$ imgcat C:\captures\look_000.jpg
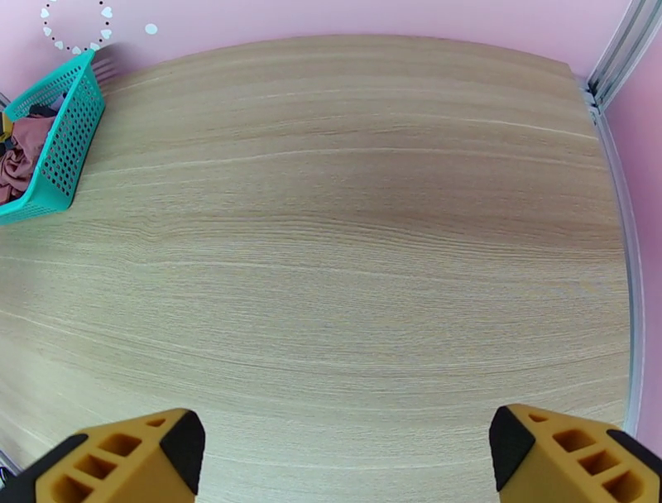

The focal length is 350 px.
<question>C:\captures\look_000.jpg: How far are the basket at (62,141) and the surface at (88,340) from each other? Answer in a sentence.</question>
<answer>The real-world distance between the basket at (62,141) and the surface at (88,340) is approximately 26.3cm.</answer>
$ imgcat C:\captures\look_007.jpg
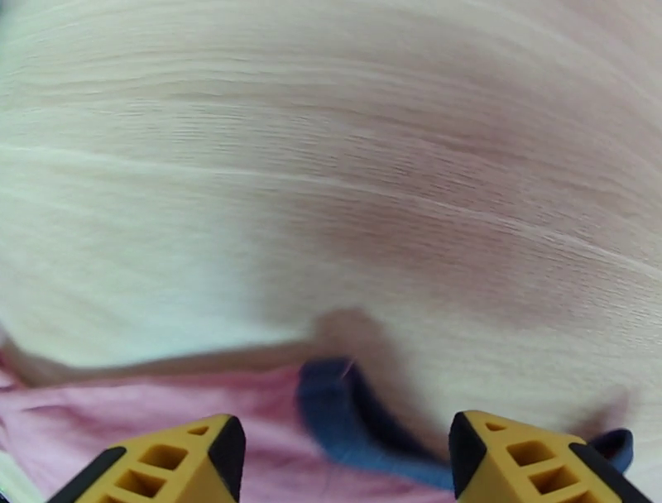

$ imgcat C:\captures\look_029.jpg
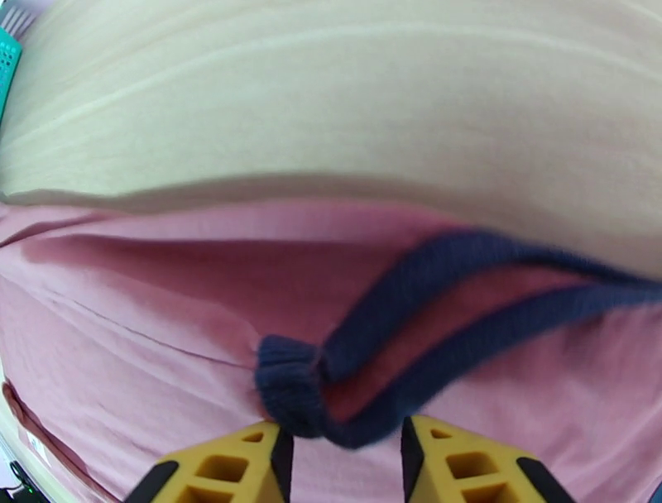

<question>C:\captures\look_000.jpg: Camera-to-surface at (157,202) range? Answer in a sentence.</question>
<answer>The distance between the lens and the surface at (157,202) is 35.2cm.</answer>
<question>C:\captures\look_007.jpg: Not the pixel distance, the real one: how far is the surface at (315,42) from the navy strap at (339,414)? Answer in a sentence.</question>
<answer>Measured point to point, the surface at (315,42) and the navy strap at (339,414) are 13.5cm apart.</answer>
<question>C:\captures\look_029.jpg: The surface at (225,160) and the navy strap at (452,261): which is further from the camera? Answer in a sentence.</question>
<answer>When the surface at (225,160) and the navy strap at (452,261) are compared by camera distance, the farther is the surface at (225,160).</answer>
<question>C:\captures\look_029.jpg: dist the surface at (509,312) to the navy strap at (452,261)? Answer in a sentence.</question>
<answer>A straight line from the surface at (509,312) to the navy strap at (452,261) would be 2.8cm long.</answer>
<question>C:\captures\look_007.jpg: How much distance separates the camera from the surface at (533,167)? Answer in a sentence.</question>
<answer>The surface at (533,167) has a depth from the camera of 10.7cm.</answer>
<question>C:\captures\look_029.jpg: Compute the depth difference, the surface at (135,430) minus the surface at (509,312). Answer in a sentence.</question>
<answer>The distance from the camera to the surface at (135,430) exceeds that to the surface at (509,312) by 5.3cm.</answer>
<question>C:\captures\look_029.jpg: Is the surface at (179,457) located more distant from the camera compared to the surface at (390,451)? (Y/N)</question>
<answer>N.</answer>
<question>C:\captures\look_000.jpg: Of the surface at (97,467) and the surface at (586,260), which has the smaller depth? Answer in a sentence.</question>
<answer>Of the two, the surface at (97,467) and the surface at (586,260), the one nearest the camera is the surface at (97,467).</answer>
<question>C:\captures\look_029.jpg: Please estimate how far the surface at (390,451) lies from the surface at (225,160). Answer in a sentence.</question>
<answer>The distance separating the surface at (390,451) and the surface at (225,160) is roughly 13.9cm.</answer>
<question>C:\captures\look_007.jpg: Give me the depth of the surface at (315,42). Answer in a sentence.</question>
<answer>The surface at (315,42) has a depth from the camera of 10.3cm.</answer>
